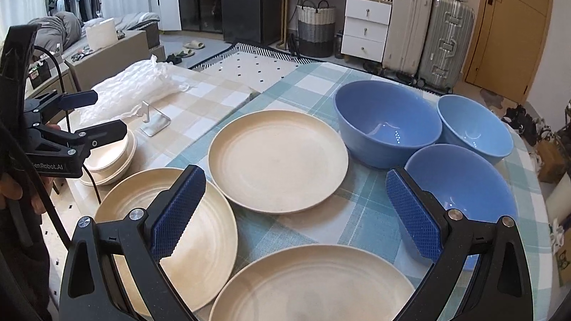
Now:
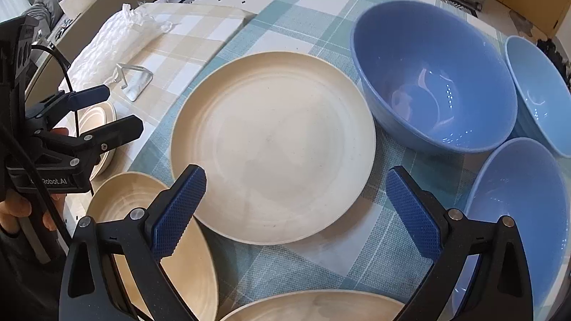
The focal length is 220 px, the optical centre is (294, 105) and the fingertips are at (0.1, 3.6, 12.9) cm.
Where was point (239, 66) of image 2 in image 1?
[257, 117]
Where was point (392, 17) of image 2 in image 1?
[362, 90]
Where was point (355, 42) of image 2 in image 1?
[337, 101]
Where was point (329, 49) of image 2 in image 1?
[318, 115]
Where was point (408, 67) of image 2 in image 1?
[372, 121]
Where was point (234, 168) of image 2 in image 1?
[244, 184]
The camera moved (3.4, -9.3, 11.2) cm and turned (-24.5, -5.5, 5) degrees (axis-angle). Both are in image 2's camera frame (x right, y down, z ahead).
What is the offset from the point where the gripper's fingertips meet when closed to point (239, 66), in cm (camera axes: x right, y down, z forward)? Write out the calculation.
In image 1: (257, 117)
Lens distortion: small
Without the rotation = (257, 117) rotated by (24.5, 5.5, -5) degrees = (274, 22)
Disparity in y = 22 - 66 = -44 px
Pixels from centre = 22 - 105 = -83 px
Depth = (focal length * move down - pixels from centre * move ahead) / disparity = (220 * (-9.3) - (-83) * 11.2) / (-44) = (-2046 - (-929.6)) / (-44) = -1116.4 / (-44) = 25.4 cm
Right of the camera ~ -6.6 cm
Down from the camera ~ -4.7 cm
Offset = (right, down, depth) - fingertips = (-6.6, -4.7, 25.4) - (0.1, 3.6, 12.9) = (-6.7, -8.3, 12.5) cm
If I closed now, would that point be between the fingertips? no
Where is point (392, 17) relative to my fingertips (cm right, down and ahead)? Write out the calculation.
In image 1: (362, 90)
Lens distortion: too large to triangulate
Estimated depth ~ 19.2 cm
Right of the camera ~ 9.9 cm
Down from the camera ~ -8.9 cm
Offset = (right, down, depth) - fingertips = (9.9, -8.9, 19.2) - (0.1, 3.6, 12.9) = (9.8, -12.5, 6.3) cm
If I closed now, would that point be between the fingertips? no
